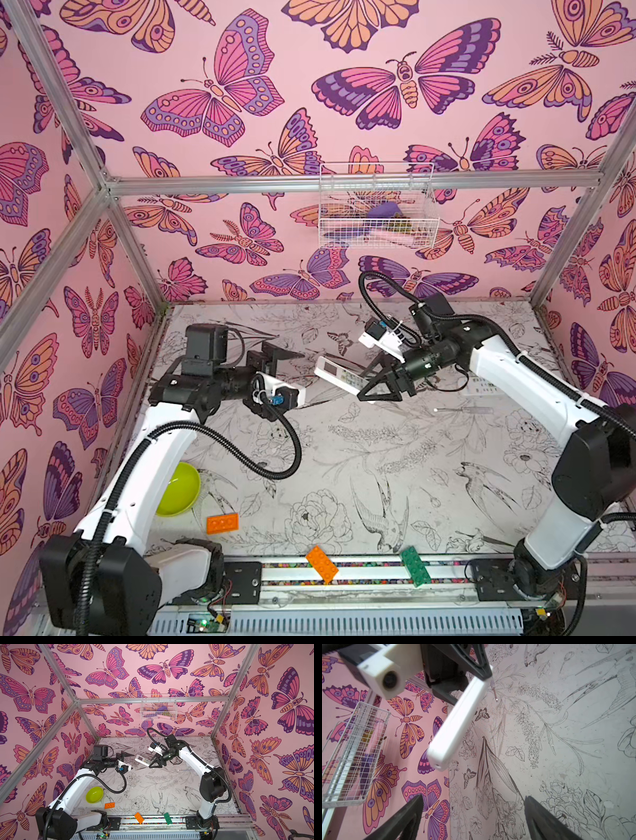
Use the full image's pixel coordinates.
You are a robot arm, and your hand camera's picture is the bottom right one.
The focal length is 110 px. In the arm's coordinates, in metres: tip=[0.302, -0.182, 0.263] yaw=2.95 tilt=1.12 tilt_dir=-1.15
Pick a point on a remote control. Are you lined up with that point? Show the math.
Remote control: pixel (457, 723)
Going straight down, the gripper lands at: (557, 791)
Gap right in the picture ~ 0.011 m, after correcting for the viewing angle (in raw pixels, the point is left of the landing spot)
Gap up in the picture ~ 0.057 m
Picture right, in the arm's axes = (cos(yaw), sin(yaw)) = (cos(2.95), sin(2.95)) = (-0.982, 0.190)
Picture up, in the arm's axes = (-sin(yaw), cos(yaw)) = (-0.190, -0.982)
Move = gap right * picture right + gap up * picture up = 0.011 * (-0.982, 0.190) + 0.057 * (-0.190, -0.982) = (-0.022, -0.054) m
New position = tip + move = (0.302, -0.182) + (-0.022, -0.054) = (0.280, -0.236) m
Length of the move = sqrt((-0.022)**2 + (-0.054)**2) = 0.058 m
Lined up (within 0.02 m)? 0.058 >= 0.02, so no
